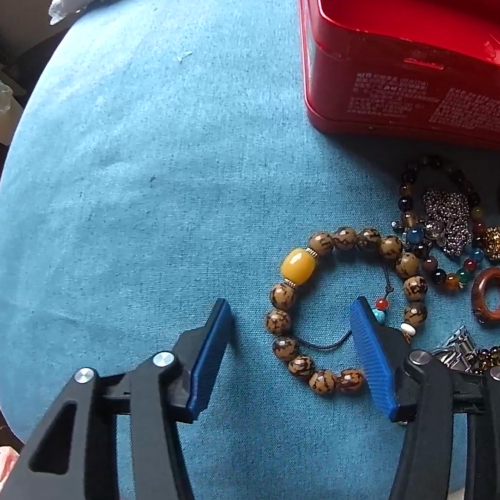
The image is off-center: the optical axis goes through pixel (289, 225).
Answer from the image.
Where would the large yellow bead be in the camera's coordinate system (x forward, y left, z up)? Give x, y, z in cm.
(11.9, -0.4, -1.4)
